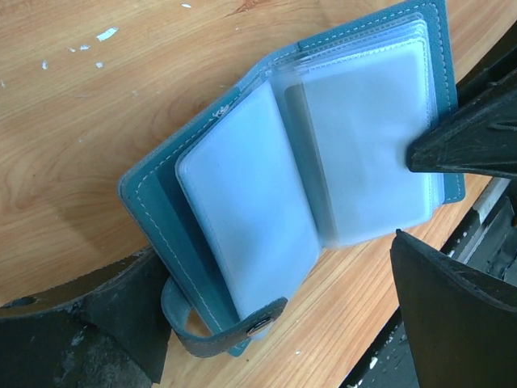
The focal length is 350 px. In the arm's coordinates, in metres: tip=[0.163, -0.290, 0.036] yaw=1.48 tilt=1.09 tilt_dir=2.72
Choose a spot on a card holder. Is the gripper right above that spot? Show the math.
Card holder: pixel (279, 181)
Spot straight below the gripper: (287, 238)
Offset right in the image ≈ -0.008 m
Offset up in the image ≈ 0.023 m
Image right, in the arm's axes = (cos(yaw), sin(yaw)) = (cos(1.48), sin(1.48)) = (0.091, 0.996)
Image up, in the arm's axes = (-sin(yaw), cos(yaw)) = (-0.996, 0.091)
Move = offset right × image right + offset up × image up = -0.008 × (0.091, 0.996) + 0.023 × (-0.996, 0.091) = (-0.024, -0.006) m
New position = tip + move = (0.163, -0.290) + (-0.024, -0.006) = (0.139, -0.296) m
Distance to move = √((-0.024)² + (-0.006)²) = 0.025 m
Lined up (within 0.02 m)? 0.025 ≥ 0.02, so no
